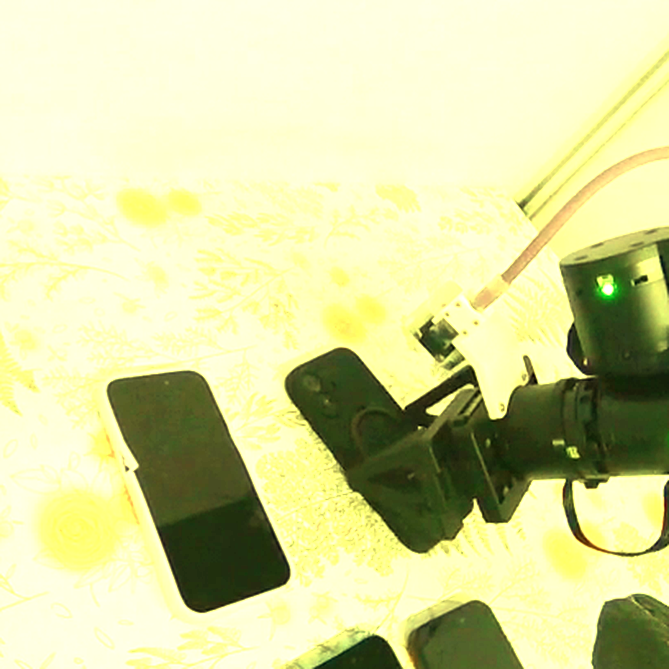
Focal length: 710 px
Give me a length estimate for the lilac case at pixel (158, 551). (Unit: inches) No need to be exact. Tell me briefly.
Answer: The real-world length of the lilac case at pixel (158, 551) comes to approximately 6 inches.
